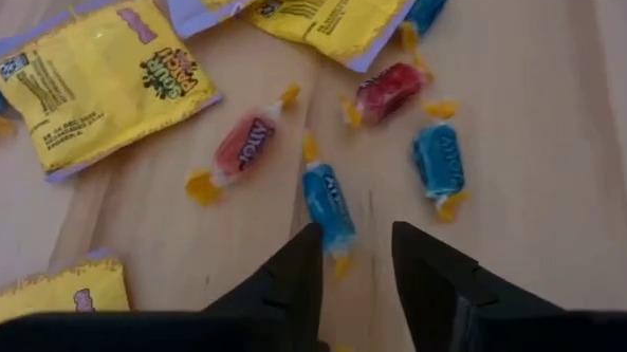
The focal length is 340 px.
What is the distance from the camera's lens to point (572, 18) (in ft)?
0.554

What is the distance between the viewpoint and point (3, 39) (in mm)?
155

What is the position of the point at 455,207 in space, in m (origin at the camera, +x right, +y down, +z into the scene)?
(0.058, 0.013, 0.137)

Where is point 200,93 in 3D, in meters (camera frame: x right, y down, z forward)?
(-0.050, -0.037, 0.154)

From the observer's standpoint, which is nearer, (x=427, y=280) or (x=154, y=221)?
(x=427, y=280)

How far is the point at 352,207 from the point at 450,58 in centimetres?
8.8

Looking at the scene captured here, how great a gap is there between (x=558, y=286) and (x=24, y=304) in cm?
19.7

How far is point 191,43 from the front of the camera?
0.544 ft

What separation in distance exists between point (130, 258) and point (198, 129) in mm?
59

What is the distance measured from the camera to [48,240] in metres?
0.137

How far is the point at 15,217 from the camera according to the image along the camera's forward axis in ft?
0.462

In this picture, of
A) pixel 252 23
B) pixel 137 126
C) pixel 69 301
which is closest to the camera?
pixel 69 301

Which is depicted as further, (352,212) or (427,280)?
(352,212)

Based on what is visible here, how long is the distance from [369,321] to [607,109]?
14.4 cm

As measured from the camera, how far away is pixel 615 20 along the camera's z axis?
16.8 cm

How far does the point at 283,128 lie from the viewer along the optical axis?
5.95 inches

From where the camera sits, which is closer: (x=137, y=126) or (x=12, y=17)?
(x=137, y=126)

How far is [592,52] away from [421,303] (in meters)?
0.164

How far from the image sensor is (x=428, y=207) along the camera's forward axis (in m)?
0.139

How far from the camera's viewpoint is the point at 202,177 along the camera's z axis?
13.2 centimetres

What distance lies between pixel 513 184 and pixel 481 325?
0.344 feet

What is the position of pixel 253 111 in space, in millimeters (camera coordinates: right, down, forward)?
(-27, -29, 155)

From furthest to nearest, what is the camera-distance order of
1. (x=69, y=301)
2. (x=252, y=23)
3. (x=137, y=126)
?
(x=252, y=23) → (x=137, y=126) → (x=69, y=301)
